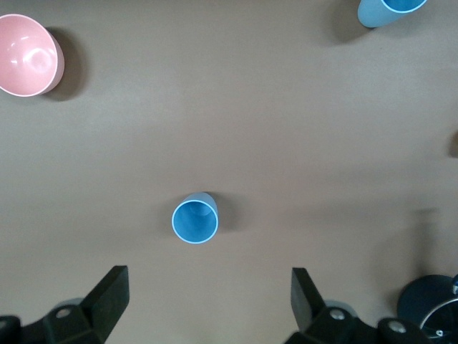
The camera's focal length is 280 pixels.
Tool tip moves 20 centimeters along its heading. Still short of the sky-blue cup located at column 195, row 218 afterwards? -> Yes
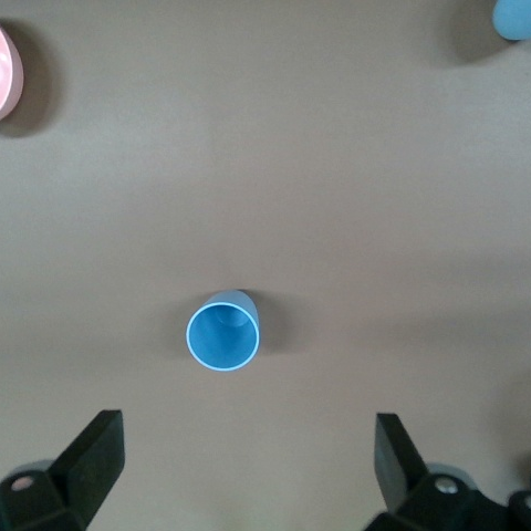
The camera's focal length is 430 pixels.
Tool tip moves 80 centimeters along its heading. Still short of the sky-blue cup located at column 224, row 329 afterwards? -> No
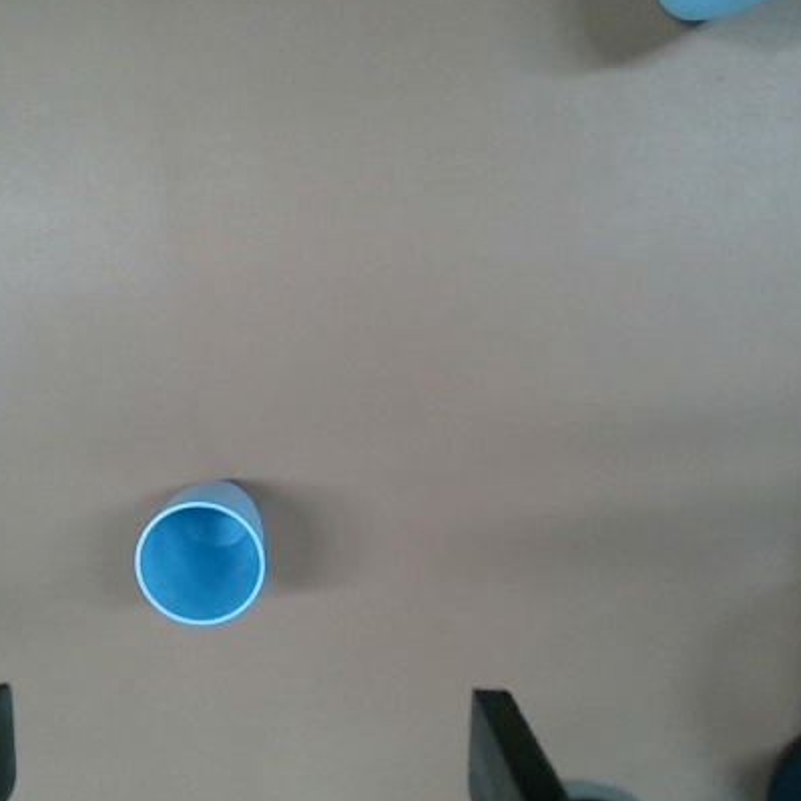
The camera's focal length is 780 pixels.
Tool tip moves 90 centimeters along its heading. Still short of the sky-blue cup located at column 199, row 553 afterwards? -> No
